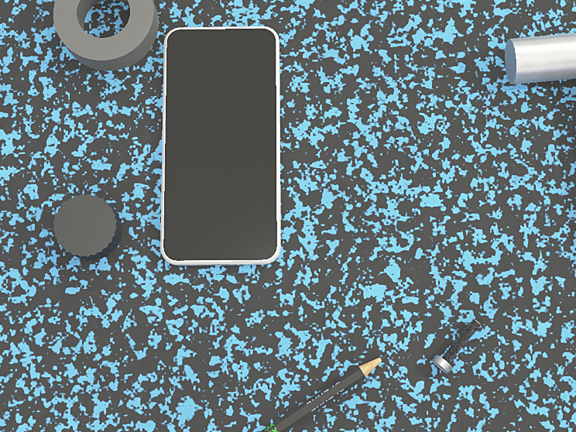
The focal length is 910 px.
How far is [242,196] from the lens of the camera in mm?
534

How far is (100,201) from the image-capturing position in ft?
1.718

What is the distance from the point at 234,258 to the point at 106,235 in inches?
2.91

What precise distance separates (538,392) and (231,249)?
19.3cm

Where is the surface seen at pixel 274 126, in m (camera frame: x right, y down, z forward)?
(-0.008, -0.053, 0.540)

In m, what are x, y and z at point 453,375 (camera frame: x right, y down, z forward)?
(0.094, 0.091, 0.522)

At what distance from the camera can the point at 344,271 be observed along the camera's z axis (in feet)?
1.750

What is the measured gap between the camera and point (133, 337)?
52.9 centimetres

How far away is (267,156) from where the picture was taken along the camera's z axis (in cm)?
53.7

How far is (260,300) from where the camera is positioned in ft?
1.743

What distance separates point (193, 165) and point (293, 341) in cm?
11.8

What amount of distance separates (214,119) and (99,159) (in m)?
0.074

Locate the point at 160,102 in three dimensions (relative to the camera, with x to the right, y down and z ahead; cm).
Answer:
(-7.7, -6.9, 55.3)

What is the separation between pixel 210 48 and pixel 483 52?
166mm

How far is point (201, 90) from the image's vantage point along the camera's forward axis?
0.545 m

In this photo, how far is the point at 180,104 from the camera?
0.544m

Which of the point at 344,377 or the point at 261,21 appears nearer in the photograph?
the point at 344,377

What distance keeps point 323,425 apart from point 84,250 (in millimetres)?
168

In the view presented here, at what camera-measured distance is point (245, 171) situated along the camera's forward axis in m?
0.536
